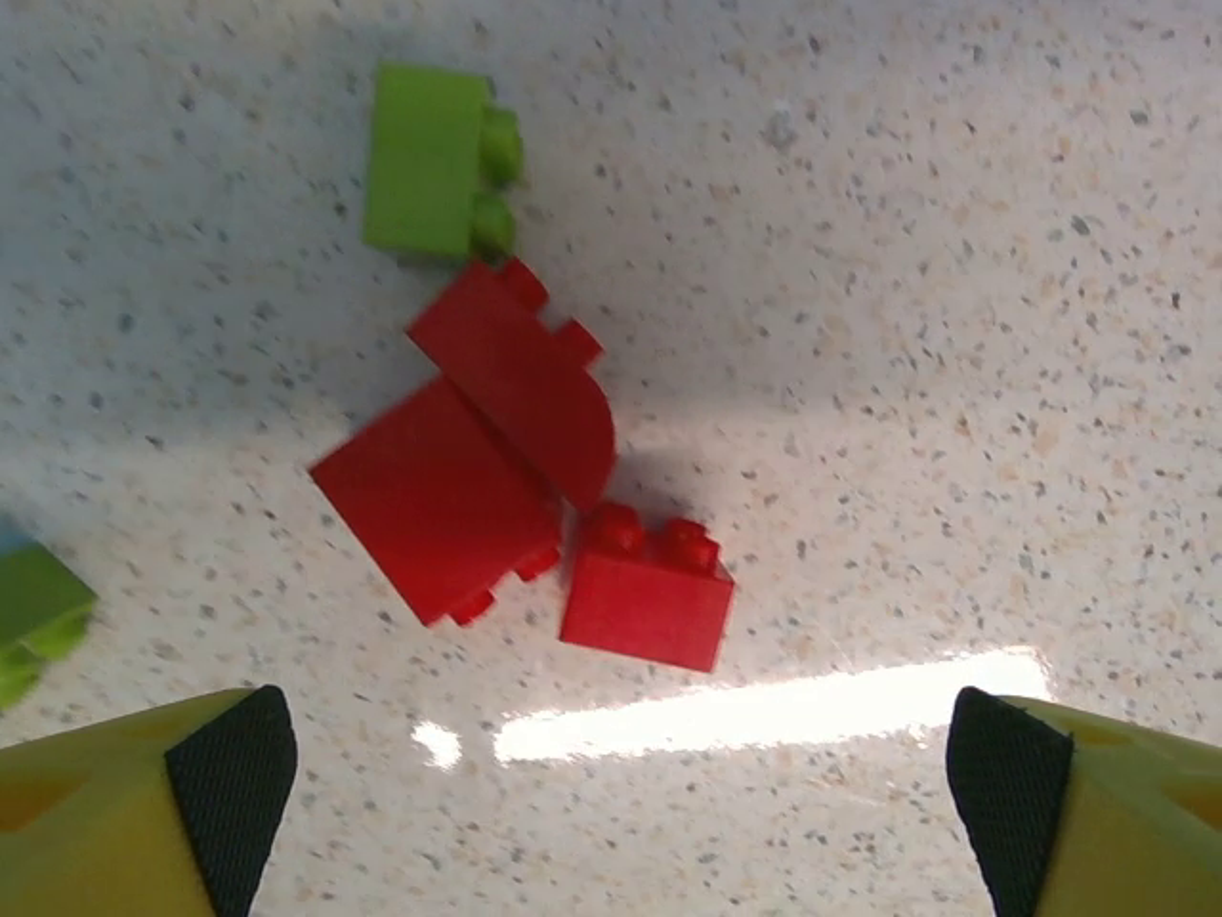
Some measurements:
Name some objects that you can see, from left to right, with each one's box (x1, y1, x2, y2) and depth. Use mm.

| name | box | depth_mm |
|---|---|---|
| green toy block | [0, 539, 95, 709] | 156 |
| red toy block | [311, 378, 561, 625] | 139 |
| green toy block | [363, 65, 523, 258] | 131 |
| red toy block | [409, 260, 615, 510] | 136 |
| red toy block | [559, 502, 735, 672] | 144 |

